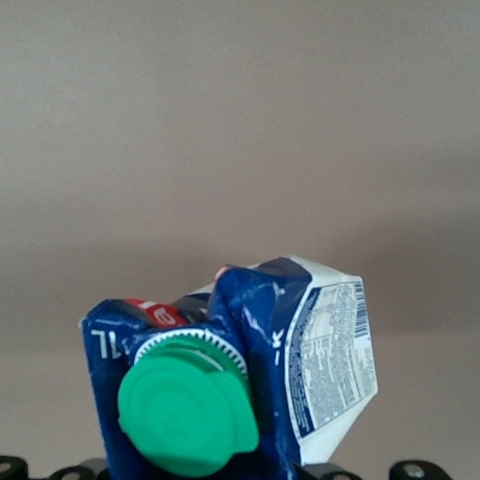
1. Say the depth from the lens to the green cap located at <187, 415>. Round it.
~10 cm
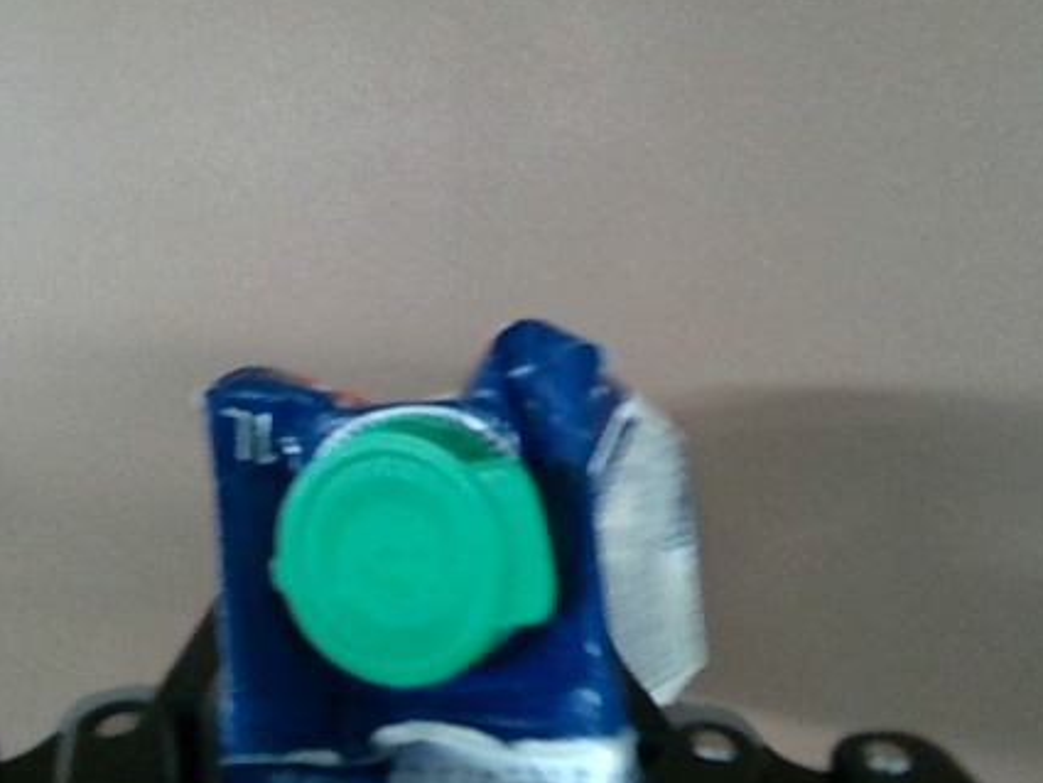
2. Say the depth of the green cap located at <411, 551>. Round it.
~11 cm
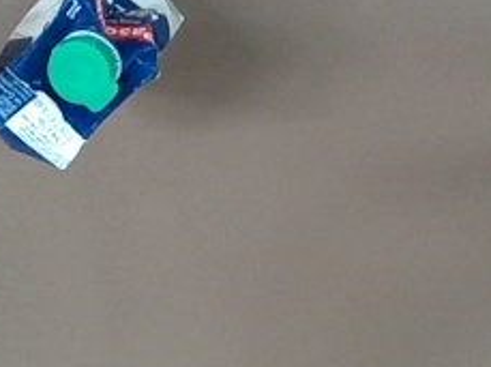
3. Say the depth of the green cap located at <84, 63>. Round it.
~39 cm
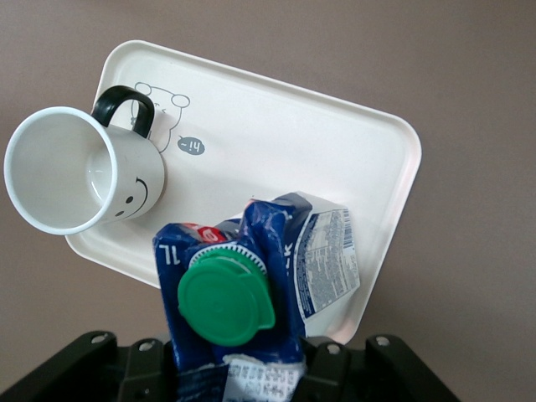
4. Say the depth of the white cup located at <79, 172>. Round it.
~31 cm
